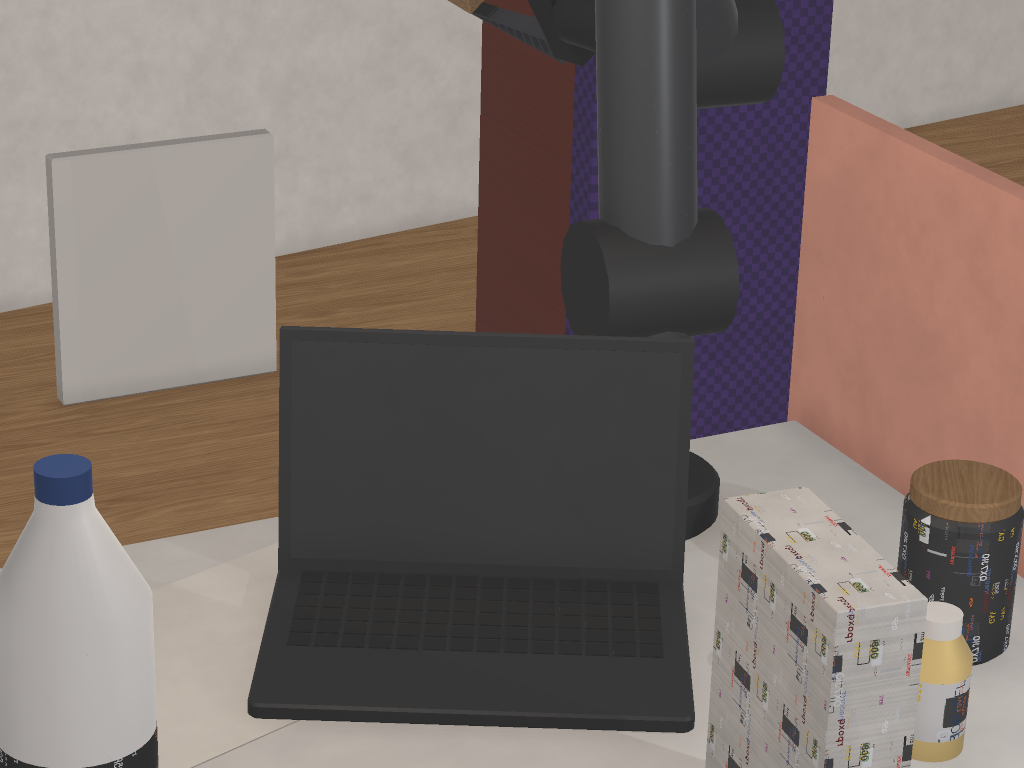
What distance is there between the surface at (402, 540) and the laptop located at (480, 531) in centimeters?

Roughly 6 centimetres

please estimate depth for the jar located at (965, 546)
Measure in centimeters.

Roughly 170 centimetres

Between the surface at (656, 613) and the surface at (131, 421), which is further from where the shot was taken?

The surface at (131, 421)

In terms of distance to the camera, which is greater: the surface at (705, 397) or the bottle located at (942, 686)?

The surface at (705, 397)

